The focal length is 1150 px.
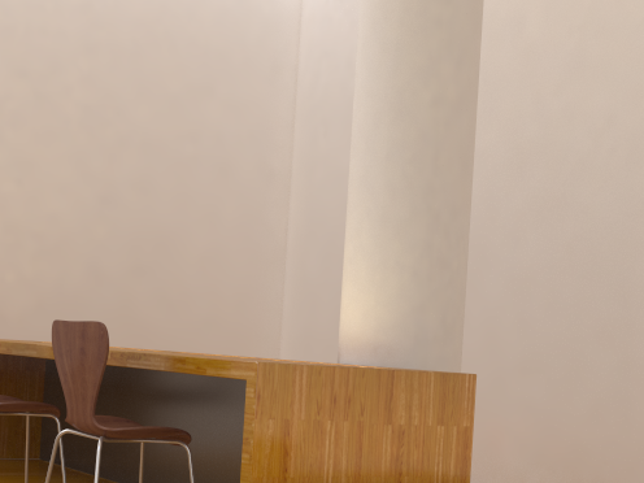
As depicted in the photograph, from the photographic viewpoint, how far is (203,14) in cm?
711

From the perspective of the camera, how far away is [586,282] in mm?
5378

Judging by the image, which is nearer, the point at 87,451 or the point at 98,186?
the point at 87,451

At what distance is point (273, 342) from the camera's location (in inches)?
288

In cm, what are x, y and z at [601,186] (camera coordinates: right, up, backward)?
(127, 25, -537)

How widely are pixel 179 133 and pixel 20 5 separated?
1184mm

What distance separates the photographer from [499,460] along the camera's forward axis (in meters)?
5.68

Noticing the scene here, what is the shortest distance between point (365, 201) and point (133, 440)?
45.1 inches

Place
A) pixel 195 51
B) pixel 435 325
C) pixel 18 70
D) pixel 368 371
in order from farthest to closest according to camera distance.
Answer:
pixel 195 51 > pixel 18 70 > pixel 435 325 > pixel 368 371

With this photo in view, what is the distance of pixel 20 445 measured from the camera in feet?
18.9

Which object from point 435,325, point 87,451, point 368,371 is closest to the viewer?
point 368,371

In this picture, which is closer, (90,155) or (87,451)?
(87,451)

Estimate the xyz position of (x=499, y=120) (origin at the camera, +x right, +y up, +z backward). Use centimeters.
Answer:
(89, 61, -596)

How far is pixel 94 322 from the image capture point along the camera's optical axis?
10.5 ft

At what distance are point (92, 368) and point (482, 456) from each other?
3.04 meters

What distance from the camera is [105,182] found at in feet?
21.9

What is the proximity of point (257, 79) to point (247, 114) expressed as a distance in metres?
0.24

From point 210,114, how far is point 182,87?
25cm

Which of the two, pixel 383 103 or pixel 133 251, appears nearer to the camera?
pixel 383 103

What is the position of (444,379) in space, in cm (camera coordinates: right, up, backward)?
(35, -39, -328)

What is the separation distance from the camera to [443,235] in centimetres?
386

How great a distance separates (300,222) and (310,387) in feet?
14.2

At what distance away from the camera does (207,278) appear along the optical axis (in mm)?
7043
